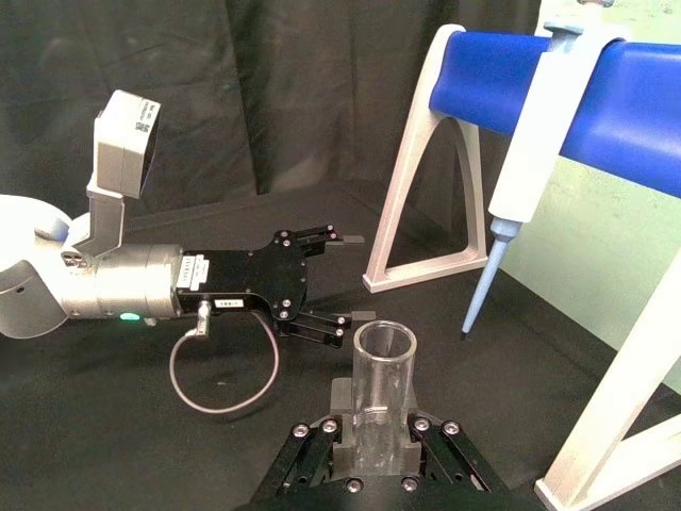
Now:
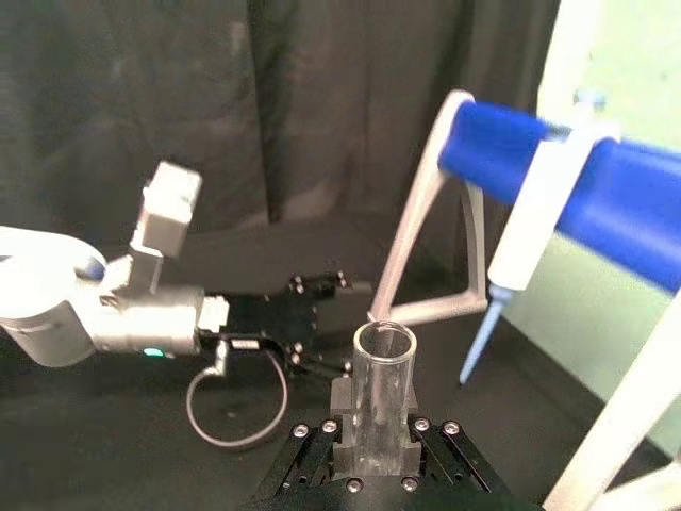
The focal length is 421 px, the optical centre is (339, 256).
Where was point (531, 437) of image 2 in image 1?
[540, 390]
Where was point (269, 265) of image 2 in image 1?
[259, 235]
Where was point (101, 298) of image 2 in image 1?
[64, 257]
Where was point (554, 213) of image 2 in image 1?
[559, 136]
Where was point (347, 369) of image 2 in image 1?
[340, 326]
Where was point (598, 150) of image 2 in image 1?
[608, 54]
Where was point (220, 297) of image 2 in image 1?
[201, 255]
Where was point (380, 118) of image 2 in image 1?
[367, 77]
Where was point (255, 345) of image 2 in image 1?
[240, 304]
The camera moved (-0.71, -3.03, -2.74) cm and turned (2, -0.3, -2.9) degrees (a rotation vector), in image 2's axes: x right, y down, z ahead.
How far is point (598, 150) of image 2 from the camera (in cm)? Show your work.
Same point in image 1: (608, 54)
Lens distortion: small
Corrected for the turn = (608, 54) rotated by (-2, 0.3, 2.9) degrees = (616, 85)
Shift in y = 85 - 150 = -65 px
Pixels from centre = 85 - 256 = -171 px
Depth = (focal length * move down - pixels from centre * move ahead) / shift = (421 * (-3.03) - (-171) * (-2.74)) / (-65) = (-1275.63 - 468.54) / (-65) = -1744.17 / (-65) = 26.8 cm
